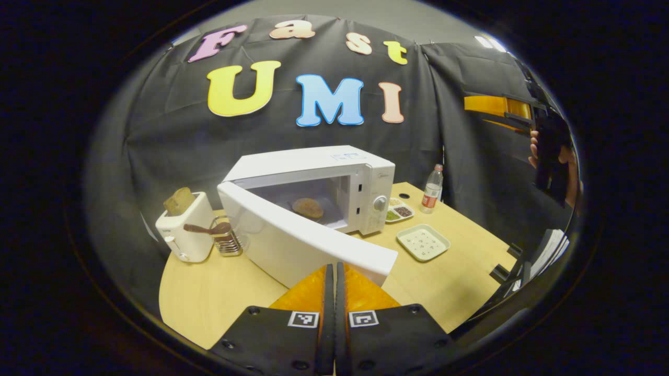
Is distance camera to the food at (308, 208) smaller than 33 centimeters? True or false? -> False
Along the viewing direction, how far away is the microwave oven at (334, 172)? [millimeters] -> About 401 millimeters
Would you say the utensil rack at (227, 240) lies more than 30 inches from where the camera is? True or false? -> False
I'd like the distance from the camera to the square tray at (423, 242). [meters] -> About 0.503 meters
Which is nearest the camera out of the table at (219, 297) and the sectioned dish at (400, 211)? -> The table
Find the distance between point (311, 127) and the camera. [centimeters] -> About 73.3 centimeters
